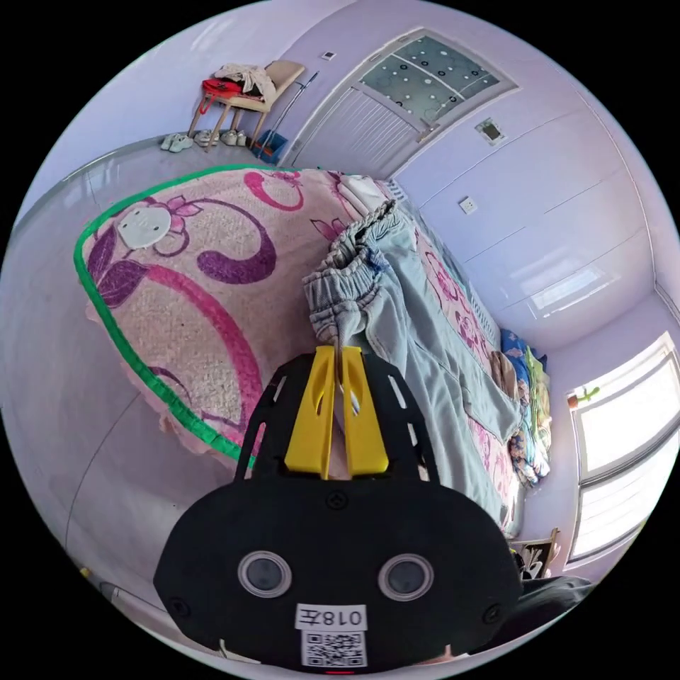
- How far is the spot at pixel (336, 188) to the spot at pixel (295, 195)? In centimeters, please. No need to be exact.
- Approximately 32 cm.
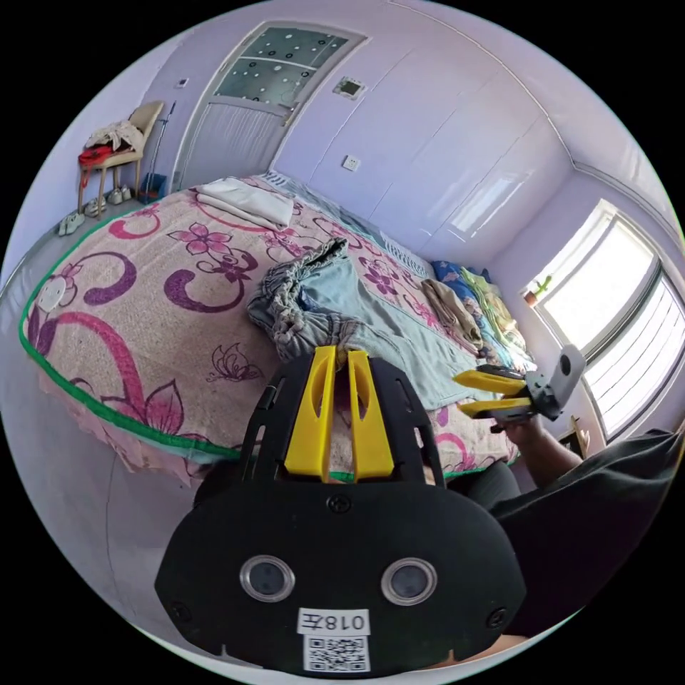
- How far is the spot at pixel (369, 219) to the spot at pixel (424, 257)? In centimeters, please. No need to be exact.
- Approximately 96 cm.
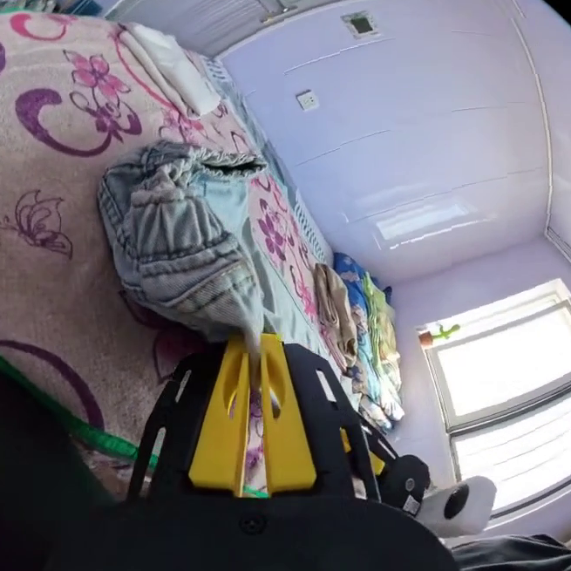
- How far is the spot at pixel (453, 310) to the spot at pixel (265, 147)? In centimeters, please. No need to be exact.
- Approximately 273 cm.
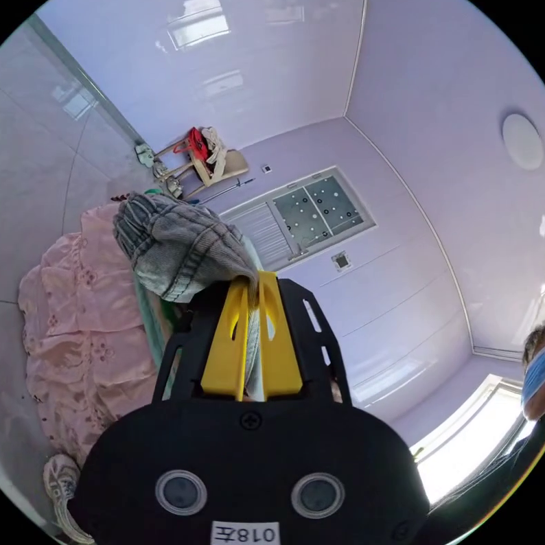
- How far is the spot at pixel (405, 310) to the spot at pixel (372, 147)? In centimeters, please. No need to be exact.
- Approximately 347 cm.
